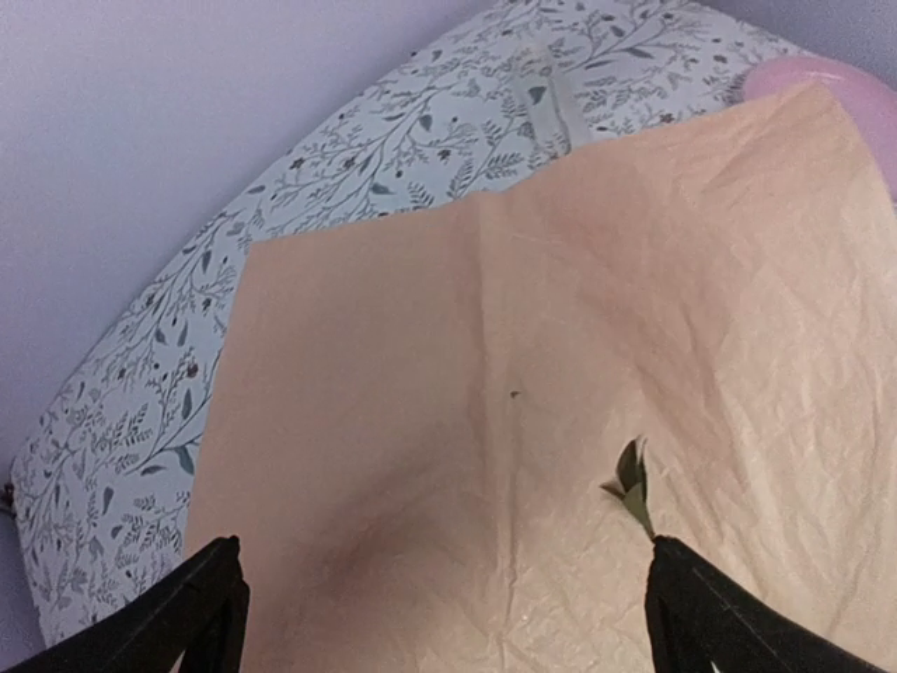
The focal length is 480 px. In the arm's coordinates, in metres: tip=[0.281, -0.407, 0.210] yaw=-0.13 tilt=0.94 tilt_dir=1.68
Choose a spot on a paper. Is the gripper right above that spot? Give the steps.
Paper: pixel (440, 377)
Spot straight below the gripper: (546, 553)
Offset right in the image ≈ -0.067 m
Offset up in the image ≈ 0.122 m
Image right, in the arm's axes = (cos(yaw), sin(yaw)) = (cos(-0.13), sin(-0.13)) = (0.992, -0.130)
Image up, in the arm's axes = (-sin(yaw), cos(yaw)) = (0.130, 0.992)
Move = offset right × image right + offset up × image up = -0.067 × (0.992, -0.130) + 0.122 × (0.130, 0.992) = (-0.051, 0.130) m
New position = tip + move = (0.281, -0.407) + (-0.051, 0.130) = (0.230, -0.277) m
Distance to move = √((-0.051)² + 0.130²) = 0.140 m
Lined up (within 0.02 m)? 0.140 ≥ 0.02, so no
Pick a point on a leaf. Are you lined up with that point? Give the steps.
Leaf: pixel (185, 459)
Spot straight below the gripper: (546, 553)
Offset right in the image ≈ -0.310 m
Offset up in the image ≈ 0.066 m
Image right, in the arm's axes = (cos(yaw), sin(yaw)) = (cos(-0.13), sin(-0.13)) = (0.992, -0.130)
Image up, in the arm's axes = (-sin(yaw), cos(yaw)) = (0.130, 0.992)
Move = offset right × image right + offset up × image up = -0.310 × (0.992, -0.130) + 0.066 × (0.130, 0.992) = (-0.299, 0.106) m
New position = tip + move = (0.281, -0.407) + (-0.299, 0.106) = (-0.018, -0.301) m
Distance to move = √((-0.299)² + 0.106²) = 0.317 m
Lined up (within 0.02 m)? 0.317 ≥ 0.02, so no
